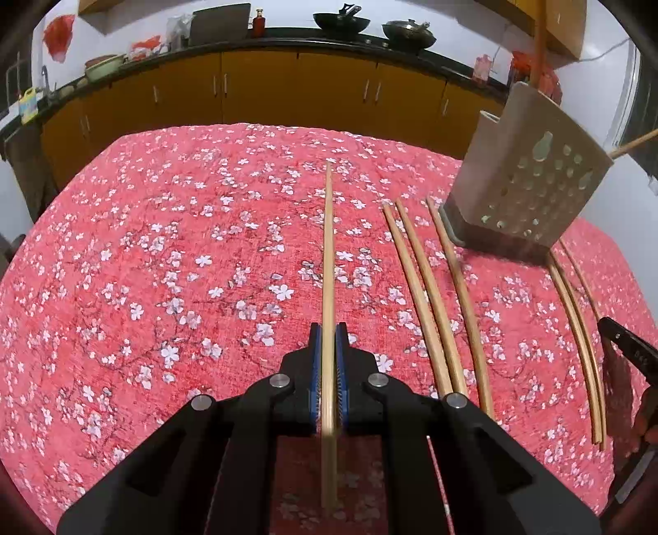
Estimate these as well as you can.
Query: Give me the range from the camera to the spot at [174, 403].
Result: Approximately 93 millimetres.
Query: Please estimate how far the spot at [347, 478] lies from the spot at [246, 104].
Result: Approximately 1397 millimetres.
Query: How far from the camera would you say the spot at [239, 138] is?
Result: Approximately 267 millimetres.
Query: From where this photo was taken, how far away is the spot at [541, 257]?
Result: Approximately 197 millimetres.
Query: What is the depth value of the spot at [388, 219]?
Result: Approximately 199 millimetres.
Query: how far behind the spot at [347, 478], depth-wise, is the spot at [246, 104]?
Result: Approximately 963 millimetres.
